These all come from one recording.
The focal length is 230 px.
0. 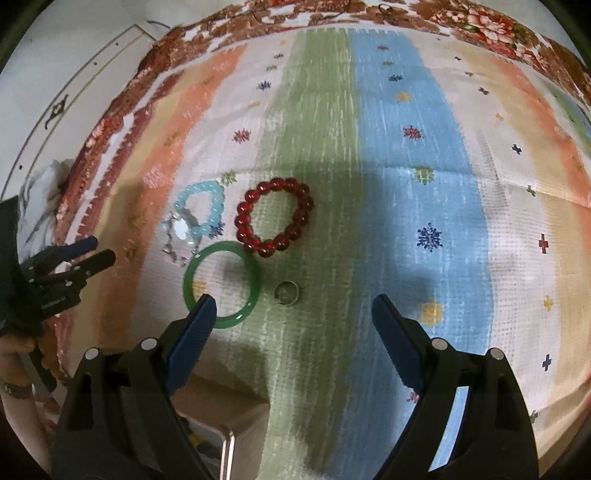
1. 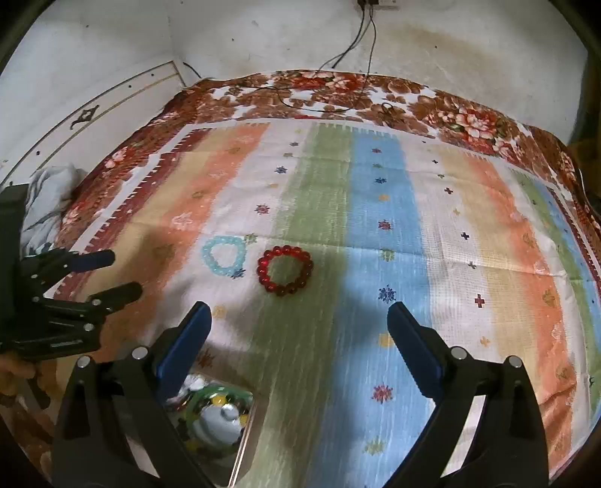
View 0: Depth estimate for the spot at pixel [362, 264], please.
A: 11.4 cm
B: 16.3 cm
B
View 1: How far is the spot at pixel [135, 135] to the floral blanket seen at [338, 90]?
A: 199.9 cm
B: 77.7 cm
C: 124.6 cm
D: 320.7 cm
B
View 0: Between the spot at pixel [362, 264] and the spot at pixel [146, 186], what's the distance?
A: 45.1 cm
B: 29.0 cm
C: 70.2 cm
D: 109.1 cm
B
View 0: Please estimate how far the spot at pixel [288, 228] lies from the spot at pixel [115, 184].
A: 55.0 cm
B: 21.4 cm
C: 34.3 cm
C
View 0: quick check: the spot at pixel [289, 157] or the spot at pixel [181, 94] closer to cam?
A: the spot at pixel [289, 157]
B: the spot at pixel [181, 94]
A
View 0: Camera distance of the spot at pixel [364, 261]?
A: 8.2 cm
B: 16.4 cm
B
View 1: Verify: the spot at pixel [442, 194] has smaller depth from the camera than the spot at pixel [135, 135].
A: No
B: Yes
B
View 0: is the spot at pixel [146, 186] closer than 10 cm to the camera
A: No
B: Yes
A
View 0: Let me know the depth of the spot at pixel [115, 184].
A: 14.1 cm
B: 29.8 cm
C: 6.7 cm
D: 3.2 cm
B
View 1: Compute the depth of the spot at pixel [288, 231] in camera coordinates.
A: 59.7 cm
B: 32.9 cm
B
